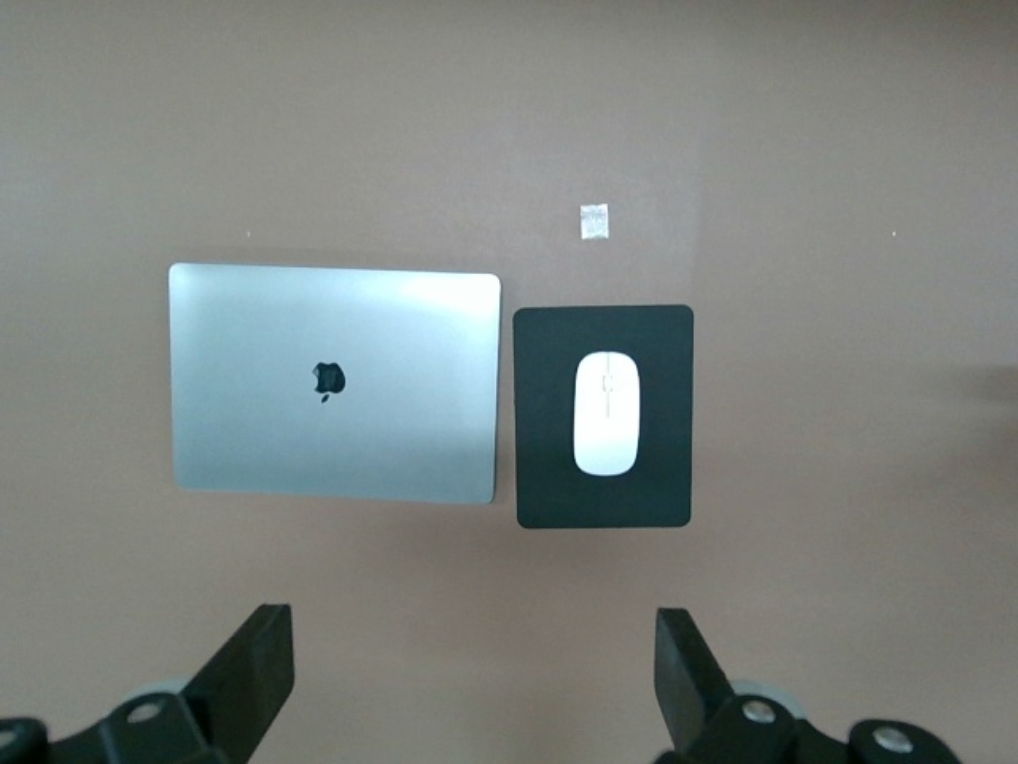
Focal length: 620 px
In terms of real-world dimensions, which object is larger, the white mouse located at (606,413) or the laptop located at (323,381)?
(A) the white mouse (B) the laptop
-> B
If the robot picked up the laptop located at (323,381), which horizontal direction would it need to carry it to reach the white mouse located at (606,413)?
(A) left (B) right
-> B
